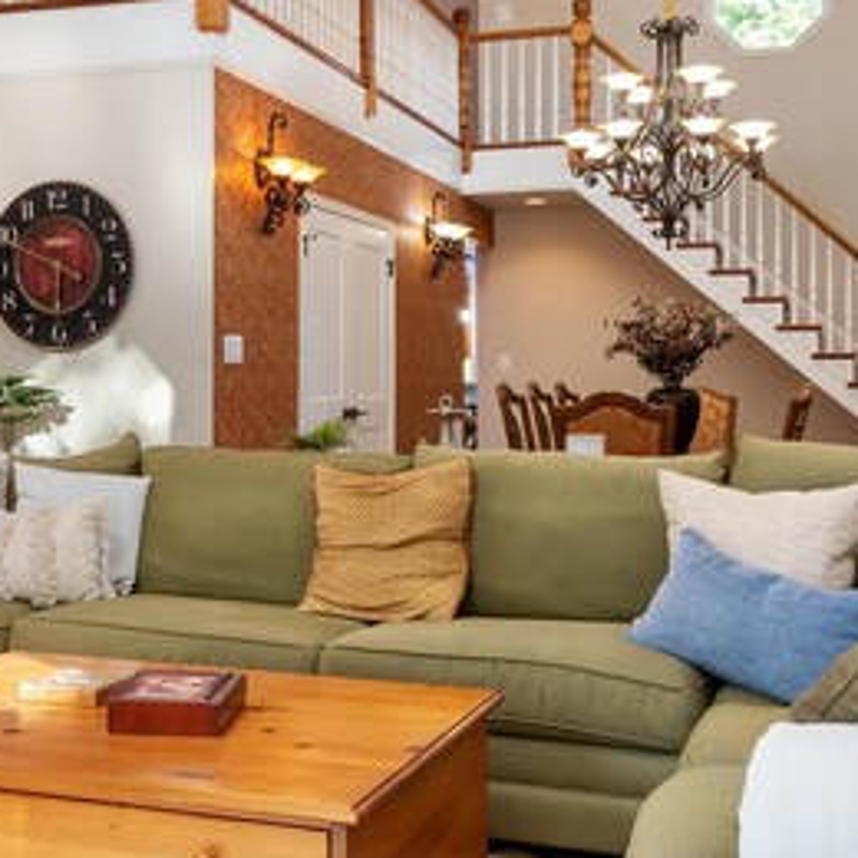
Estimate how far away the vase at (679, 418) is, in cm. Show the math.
Opposite edges: (674, 385), (674, 454)
True size ≈ 31.4 cm
Size in the image = 454 - 385 = 69 px
Focal length ≈ 1390 px
Distance = focal length · true size / size in the image = 1390 · 31.4 / 69 = 632.6 cm
